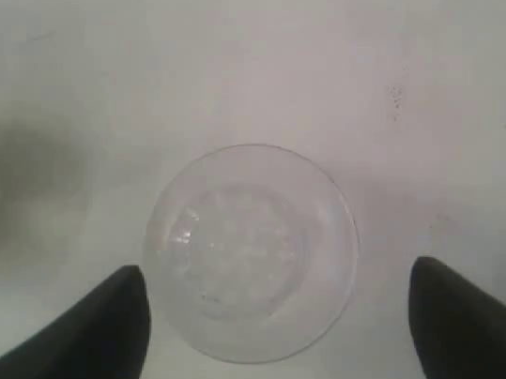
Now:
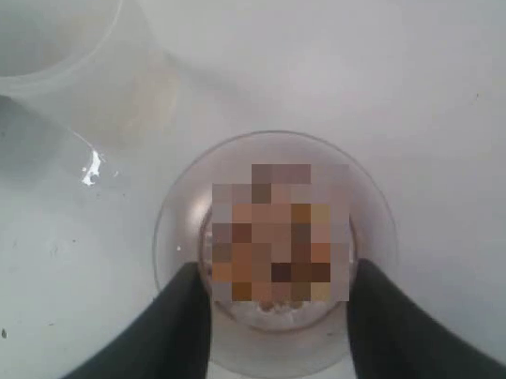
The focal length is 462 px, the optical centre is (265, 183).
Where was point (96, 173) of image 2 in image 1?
out of view
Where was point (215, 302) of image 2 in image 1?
moved
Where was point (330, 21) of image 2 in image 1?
out of view
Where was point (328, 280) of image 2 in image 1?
moved
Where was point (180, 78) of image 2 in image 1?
out of view
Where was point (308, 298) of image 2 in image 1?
moved
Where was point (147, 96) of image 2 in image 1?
out of view
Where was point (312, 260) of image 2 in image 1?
moved
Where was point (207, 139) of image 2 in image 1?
out of view
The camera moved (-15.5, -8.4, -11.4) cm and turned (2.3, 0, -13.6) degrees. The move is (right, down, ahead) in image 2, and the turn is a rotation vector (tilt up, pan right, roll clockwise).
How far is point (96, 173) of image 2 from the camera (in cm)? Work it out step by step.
Same point in image 1: out of view, so can't triangulate
Estimated depth ≈ 34.8 cm
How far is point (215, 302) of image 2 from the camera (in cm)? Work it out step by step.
Same point in image 1: it moved, so can't triangulate
Estimated depth ≈ 12.6 cm
